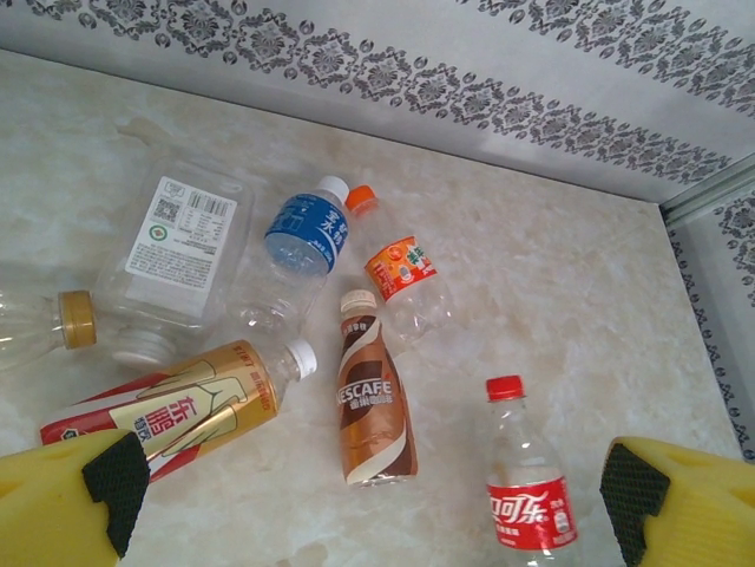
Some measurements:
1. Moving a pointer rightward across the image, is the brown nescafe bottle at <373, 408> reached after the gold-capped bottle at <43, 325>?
yes
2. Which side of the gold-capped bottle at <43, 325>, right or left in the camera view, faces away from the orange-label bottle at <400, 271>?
left
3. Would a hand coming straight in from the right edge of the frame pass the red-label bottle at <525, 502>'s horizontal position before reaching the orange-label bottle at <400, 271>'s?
yes
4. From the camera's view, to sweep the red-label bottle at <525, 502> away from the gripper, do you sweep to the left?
no
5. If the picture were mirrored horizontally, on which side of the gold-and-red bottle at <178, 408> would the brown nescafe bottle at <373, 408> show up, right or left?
left
